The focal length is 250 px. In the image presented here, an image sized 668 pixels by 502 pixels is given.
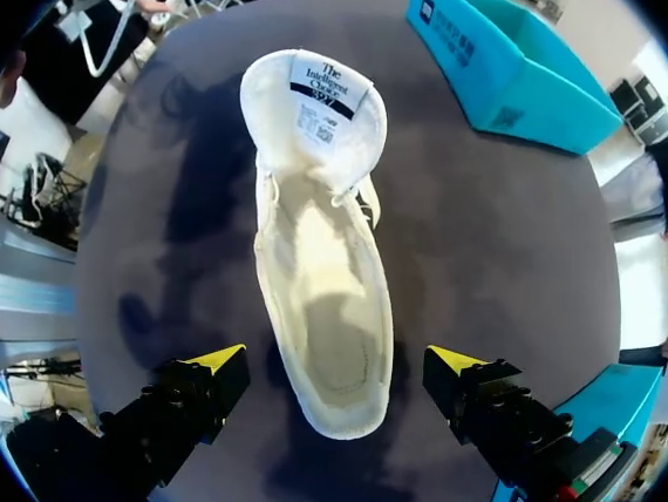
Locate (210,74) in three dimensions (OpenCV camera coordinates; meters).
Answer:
(-0.215, -0.308, 0.307)

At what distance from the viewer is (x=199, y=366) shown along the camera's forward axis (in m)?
0.075

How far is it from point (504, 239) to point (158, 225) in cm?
41.6

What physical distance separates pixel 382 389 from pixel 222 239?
210mm

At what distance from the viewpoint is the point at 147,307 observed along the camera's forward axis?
0.751 ft

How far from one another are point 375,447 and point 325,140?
11.05 inches

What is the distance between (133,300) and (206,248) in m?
0.134

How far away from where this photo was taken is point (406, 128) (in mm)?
268

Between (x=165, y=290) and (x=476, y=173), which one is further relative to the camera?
(x=476, y=173)

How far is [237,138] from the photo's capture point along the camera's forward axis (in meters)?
0.270

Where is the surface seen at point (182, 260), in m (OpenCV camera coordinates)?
(-0.170, 0.010, 0.240)

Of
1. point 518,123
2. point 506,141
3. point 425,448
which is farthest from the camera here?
point 506,141

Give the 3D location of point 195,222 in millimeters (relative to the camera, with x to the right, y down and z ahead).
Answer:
(-158, -34, 248)

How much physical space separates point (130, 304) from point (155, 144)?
234 mm

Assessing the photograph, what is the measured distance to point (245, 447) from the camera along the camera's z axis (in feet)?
0.643

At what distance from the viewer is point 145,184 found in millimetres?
263

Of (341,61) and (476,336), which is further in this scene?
(341,61)

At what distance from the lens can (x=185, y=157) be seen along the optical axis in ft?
0.880

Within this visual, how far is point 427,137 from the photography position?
0.266 meters

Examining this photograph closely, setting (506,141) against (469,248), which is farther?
(506,141)

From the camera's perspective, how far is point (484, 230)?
9.48 inches

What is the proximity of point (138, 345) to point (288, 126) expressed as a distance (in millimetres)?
302

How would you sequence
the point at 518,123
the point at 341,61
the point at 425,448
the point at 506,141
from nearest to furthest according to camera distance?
the point at 425,448 < the point at 518,123 < the point at 506,141 < the point at 341,61
